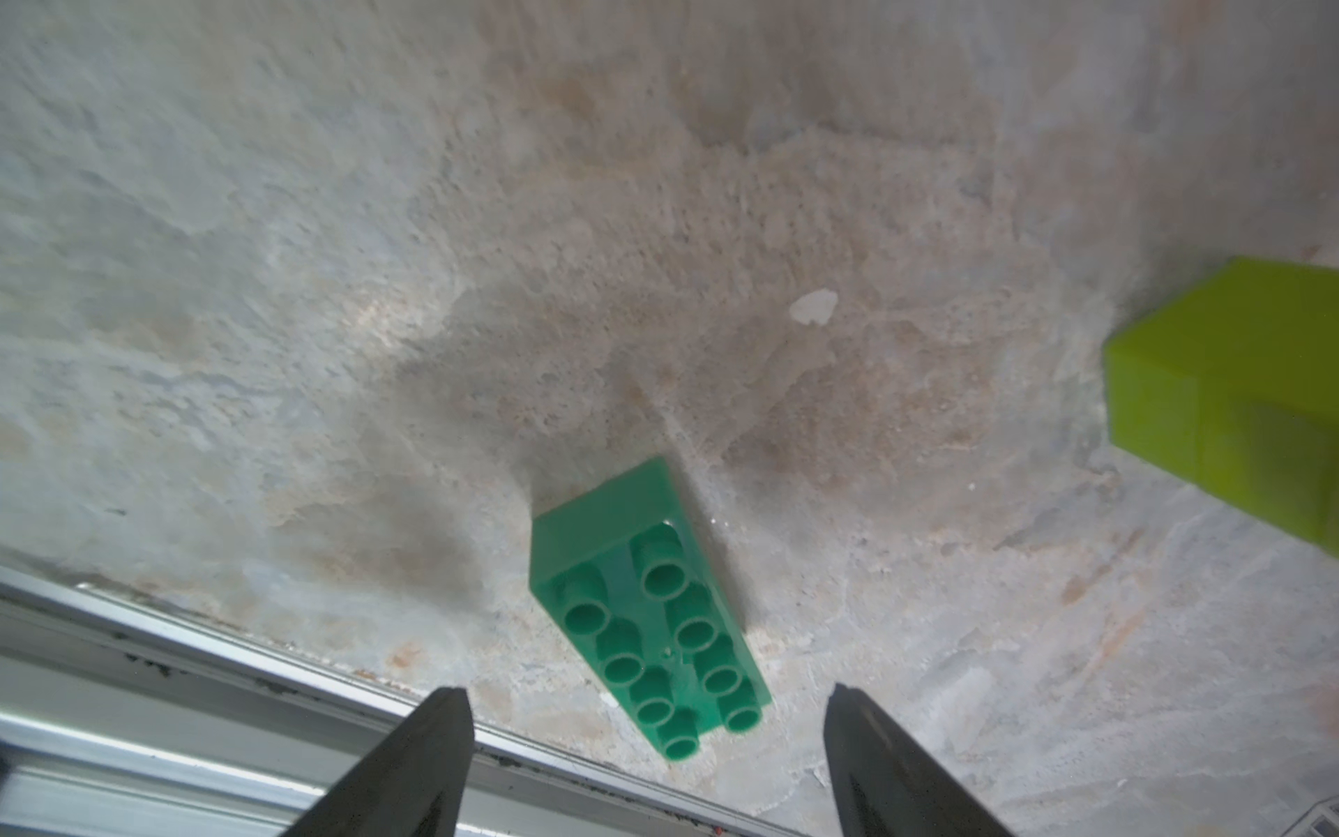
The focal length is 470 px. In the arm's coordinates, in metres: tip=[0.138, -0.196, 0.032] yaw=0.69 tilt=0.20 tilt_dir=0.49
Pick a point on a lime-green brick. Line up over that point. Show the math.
Lime-green brick: at (1206, 393)
Spot straight below the gripper: (651, 706)
Offset right in the image ≈ 0.105 m
Offset up in the image ≈ 0.056 m
Image right, in the arm's axes = (cos(yaw), sin(yaw)) = (cos(0.69), sin(0.69)) = (0.771, 0.637)
Image up, in the arm's axes = (-sin(yaw), cos(yaw)) = (-0.637, 0.771)
Move = offset right × image right + offset up × image up = 0.105 × (0.771, 0.637) + 0.056 × (-0.637, 0.771) = (0.045, 0.110) m
New position = tip + move = (0.138, -0.196) + (0.045, 0.110) = (0.183, -0.086) m
Length of the move = √(0.045² + 0.110²) = 0.119 m
Lined up before moving (within 0.02 m)? 0.119 ≥ 0.02, so no
